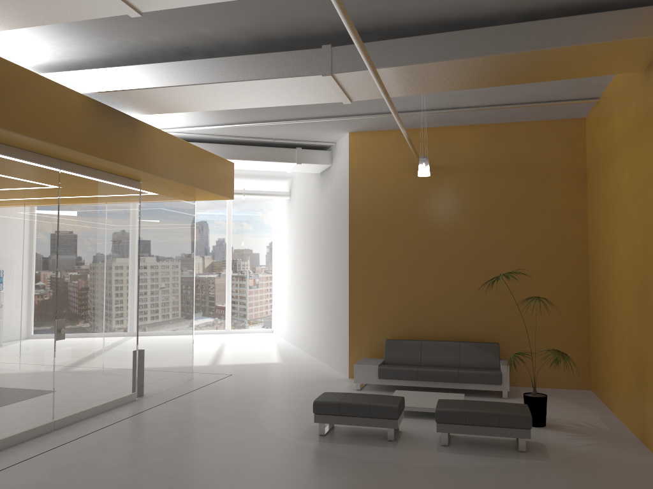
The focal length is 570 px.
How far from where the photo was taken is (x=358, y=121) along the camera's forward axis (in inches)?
381

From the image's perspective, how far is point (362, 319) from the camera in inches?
402

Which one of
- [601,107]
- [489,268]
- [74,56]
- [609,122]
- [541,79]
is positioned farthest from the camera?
[489,268]

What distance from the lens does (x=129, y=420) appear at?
7.26 meters

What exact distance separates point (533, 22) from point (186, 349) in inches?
292

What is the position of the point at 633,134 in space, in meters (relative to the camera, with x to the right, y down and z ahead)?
(3.57, -1.28, 6.57)

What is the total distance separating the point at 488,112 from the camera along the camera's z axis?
9.13 meters

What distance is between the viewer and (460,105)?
8752 millimetres

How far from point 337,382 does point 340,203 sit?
3395mm

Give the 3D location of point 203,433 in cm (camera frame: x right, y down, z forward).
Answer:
(-145, 224, 666)

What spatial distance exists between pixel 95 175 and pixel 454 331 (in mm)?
6239

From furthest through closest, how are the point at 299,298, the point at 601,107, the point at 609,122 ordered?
the point at 299,298, the point at 601,107, the point at 609,122

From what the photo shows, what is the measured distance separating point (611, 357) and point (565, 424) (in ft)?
4.32

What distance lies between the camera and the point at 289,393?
350 inches

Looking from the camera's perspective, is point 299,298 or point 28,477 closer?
point 28,477

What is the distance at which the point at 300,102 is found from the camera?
23.1 feet

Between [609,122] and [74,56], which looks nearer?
[74,56]

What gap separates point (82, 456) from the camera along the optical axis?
19.2ft

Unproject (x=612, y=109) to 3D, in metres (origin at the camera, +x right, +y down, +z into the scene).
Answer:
(3.83, -1.81, 7.57)

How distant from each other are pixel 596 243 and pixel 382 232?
3493mm

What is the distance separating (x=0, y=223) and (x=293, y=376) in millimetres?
5820

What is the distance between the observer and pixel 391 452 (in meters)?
5.99

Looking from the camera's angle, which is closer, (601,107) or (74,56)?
(74,56)
